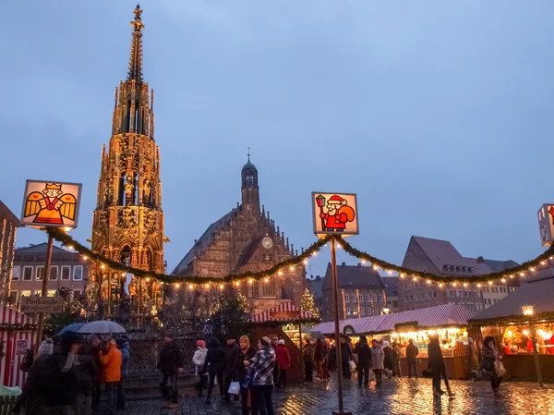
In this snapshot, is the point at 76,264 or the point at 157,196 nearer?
the point at 157,196

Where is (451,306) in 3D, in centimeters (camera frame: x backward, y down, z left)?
(-1984, 399, -703)

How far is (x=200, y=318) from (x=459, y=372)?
9.36 metres

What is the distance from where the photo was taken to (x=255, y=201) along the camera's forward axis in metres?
56.9

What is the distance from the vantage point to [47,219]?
28.4ft

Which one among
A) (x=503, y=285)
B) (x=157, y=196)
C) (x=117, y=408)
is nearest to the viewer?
(x=117, y=408)

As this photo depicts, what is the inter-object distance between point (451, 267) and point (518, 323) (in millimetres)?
52707

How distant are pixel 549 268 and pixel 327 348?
33.3 feet

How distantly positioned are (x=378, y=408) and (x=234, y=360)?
3062 millimetres

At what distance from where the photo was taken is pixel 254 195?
189 feet

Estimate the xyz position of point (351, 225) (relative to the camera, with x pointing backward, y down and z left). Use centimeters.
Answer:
(-955, 36, -145)

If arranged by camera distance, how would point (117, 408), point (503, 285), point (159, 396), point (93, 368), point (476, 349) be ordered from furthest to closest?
1. point (503, 285)
2. point (476, 349)
3. point (159, 396)
4. point (117, 408)
5. point (93, 368)

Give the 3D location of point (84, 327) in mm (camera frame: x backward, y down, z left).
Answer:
(-11383, 2781, 4461)

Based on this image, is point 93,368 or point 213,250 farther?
point 213,250

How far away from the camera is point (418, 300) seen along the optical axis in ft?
218

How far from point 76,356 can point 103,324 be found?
738cm

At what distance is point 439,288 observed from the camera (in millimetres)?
63156

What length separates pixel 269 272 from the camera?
11797 mm

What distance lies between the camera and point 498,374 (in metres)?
10.9

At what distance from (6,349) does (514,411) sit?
11570mm

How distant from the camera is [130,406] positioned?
36.7ft

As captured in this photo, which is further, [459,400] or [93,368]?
[459,400]

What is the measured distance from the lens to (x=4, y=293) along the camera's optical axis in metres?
23.1
